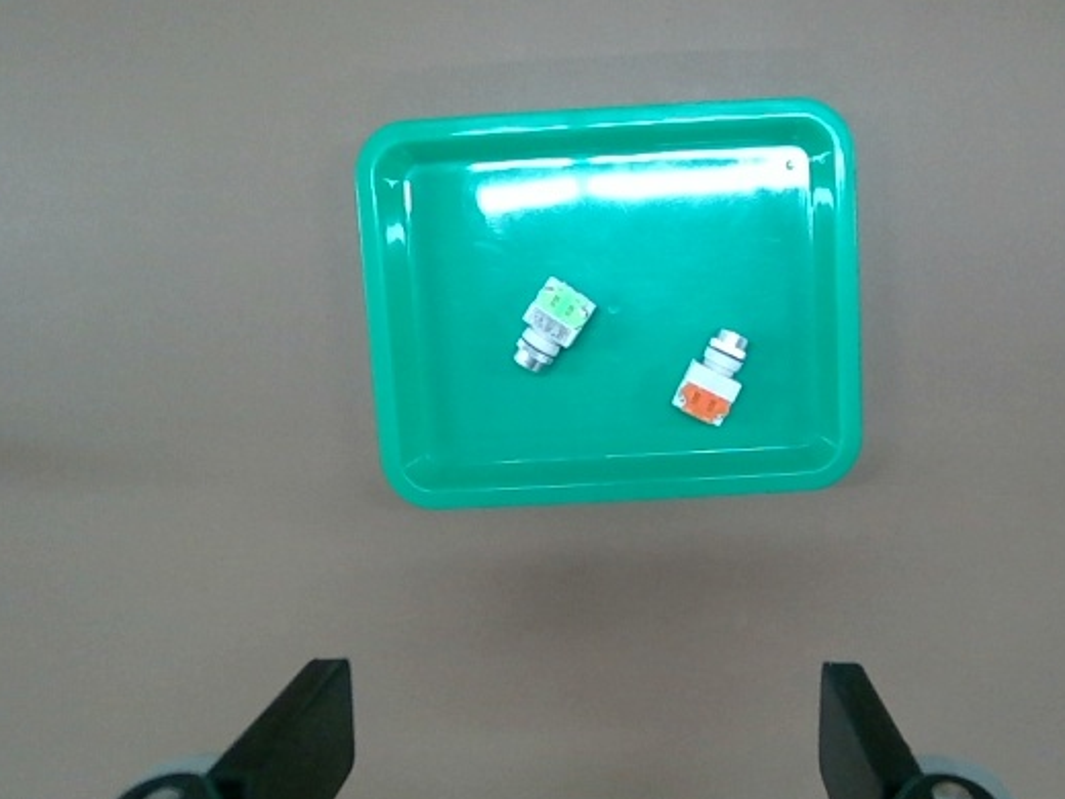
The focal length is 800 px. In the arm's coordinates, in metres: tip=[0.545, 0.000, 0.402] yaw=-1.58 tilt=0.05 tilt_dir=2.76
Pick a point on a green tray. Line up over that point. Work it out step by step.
Green tray: pixel (699, 218)
Going straight down, the gripper lands at: (635, 389)
Error right in the picture ~ 0.047 m
Error up in the picture ~ 0.119 m
Picture right, in the arm's axes = (cos(yaw), sin(yaw)) = (cos(-1.58), sin(-1.58)) = (-0.009, -1.000)
Picture up, in the arm's axes = (-sin(yaw), cos(yaw)) = (1.000, -0.009)
Move = error right * picture right + error up * picture up = 0.047 * (-0.009, -1.000) + 0.119 * (1.000, -0.009) = (0.119, -0.048) m
Target = tip + move = (0.545, 0.000) + (0.119, -0.048) = (0.664, -0.048) m
Distance to move = sqrt(0.119**2 + (-0.048)**2) = 0.128 m
Lined up before moving (within 0.02 m)? 0.128 >= 0.02, so no
